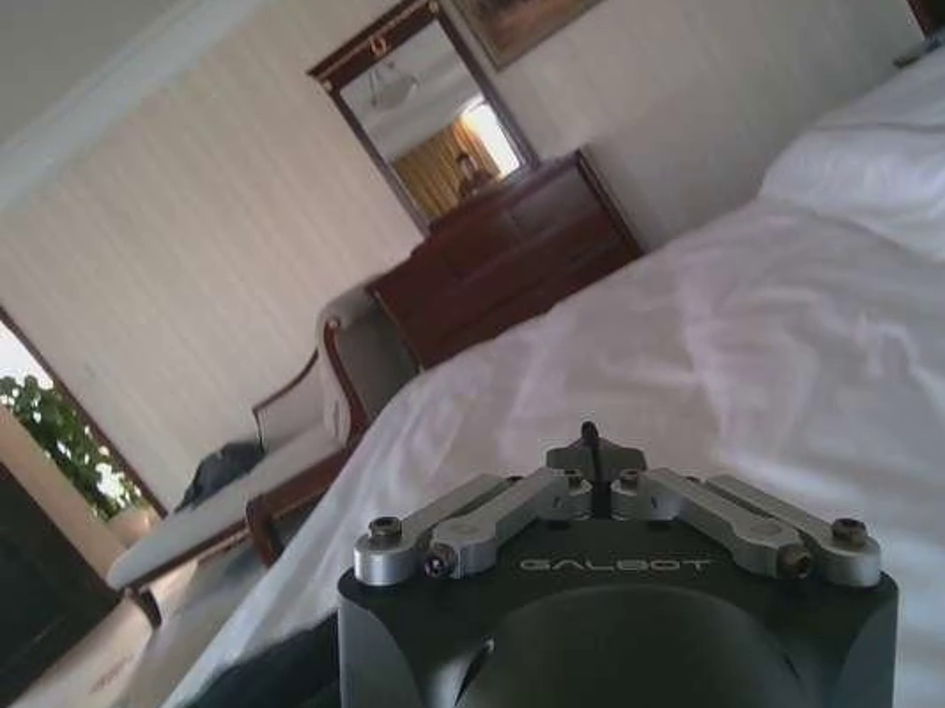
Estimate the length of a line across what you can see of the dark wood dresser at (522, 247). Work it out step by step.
Real size: about 113.1 cm
Edges: (395, 322), (607, 198)
Size in pixels = sqrt((607 - 395)^2 + (322 - 198)^2) = 246 px
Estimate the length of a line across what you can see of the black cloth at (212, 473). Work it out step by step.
Real size: about 45.6 cm
Edges: (185, 492), (258, 443)
Size in pixels = sqrt((258 - 185)^2 + (492 - 443)^2) = 88 px
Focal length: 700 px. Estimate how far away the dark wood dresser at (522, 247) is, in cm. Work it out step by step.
Depth = focal length * real size / size in pixels = 700 * 113.1 / 246 = 321.8 cm
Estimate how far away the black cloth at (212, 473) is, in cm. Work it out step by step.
Depth = focal length * real size / size in pixels = 700 * 45.6 / 88 = 362.7 cm
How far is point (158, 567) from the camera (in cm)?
331.5
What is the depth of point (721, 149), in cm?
331.9
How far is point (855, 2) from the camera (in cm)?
309.8
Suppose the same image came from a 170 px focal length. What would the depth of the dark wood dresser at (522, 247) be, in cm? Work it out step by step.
Depth = focal length * real size / size in pixels = 170 * 113.1 / 246 = 78.2 cm
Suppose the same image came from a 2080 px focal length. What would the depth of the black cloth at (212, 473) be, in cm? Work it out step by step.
Depth = focal length * real size / size in pixels = 2080 * 45.6 / 88 = 1077.8 cm
